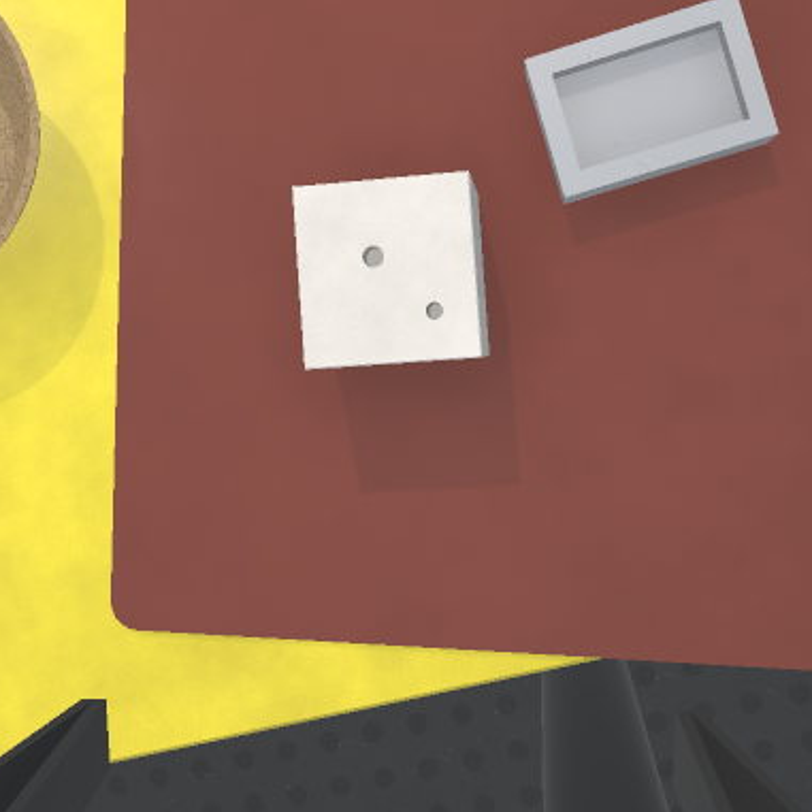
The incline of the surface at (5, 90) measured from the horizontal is 47°.
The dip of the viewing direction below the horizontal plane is 81°.
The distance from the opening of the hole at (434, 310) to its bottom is 9mm.
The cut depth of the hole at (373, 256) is 7mm.
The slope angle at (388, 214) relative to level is 0°.
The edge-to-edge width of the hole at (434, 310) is 6mm.
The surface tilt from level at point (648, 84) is 0°.
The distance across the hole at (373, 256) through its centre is 7mm.
